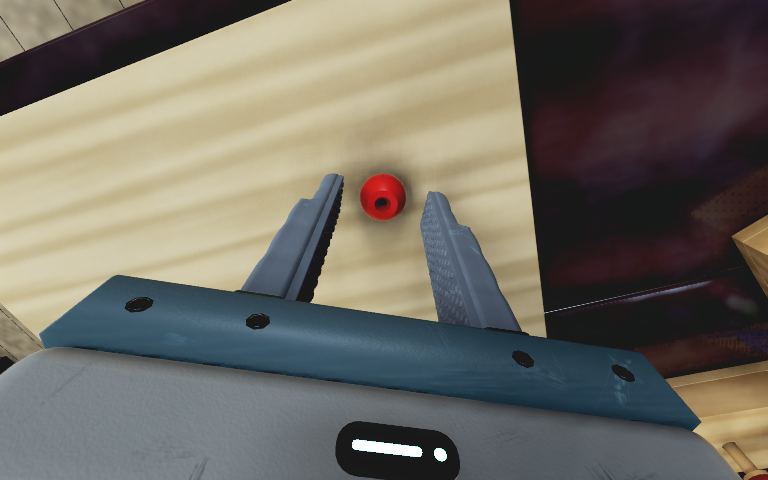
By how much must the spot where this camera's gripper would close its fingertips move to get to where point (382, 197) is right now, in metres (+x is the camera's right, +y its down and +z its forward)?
(0.000, -0.002, -0.004)

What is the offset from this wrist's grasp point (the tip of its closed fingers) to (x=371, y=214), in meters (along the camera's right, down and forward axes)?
(-0.007, 0.008, 0.001)

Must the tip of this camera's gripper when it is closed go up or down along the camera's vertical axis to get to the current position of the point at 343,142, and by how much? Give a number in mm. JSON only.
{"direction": "up", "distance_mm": 37}

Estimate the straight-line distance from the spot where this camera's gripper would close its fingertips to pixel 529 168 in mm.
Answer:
102

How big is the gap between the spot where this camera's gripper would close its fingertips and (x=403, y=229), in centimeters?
3.8

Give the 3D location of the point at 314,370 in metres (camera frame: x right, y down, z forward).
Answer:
(-0.013, 0.024, 0.063)

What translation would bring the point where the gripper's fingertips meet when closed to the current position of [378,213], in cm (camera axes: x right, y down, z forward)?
(-0.3, 0.7, 0.0)

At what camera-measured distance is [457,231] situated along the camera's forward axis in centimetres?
15.5

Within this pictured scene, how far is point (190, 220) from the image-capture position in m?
0.236

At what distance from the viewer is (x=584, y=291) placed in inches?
10.73

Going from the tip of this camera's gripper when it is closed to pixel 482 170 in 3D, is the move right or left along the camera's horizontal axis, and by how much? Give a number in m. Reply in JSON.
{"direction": "right", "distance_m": 0.064}

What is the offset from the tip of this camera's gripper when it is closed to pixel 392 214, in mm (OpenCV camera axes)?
(6, 8, 0)

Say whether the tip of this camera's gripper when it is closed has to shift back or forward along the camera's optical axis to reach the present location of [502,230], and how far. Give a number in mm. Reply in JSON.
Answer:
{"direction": "forward", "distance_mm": 31}

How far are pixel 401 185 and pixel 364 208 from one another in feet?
0.088

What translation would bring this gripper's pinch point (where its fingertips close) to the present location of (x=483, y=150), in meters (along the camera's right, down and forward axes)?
(0.063, -0.032, 0.005)

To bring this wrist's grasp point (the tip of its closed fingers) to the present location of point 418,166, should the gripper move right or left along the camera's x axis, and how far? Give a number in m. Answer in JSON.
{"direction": "right", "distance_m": 0.023}

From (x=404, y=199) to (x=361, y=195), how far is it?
27 millimetres

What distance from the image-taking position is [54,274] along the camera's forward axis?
0.259 metres

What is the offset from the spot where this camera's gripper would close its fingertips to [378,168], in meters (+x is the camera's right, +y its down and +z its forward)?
(-0.003, -0.022, 0.011)

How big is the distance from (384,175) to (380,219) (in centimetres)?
2.7
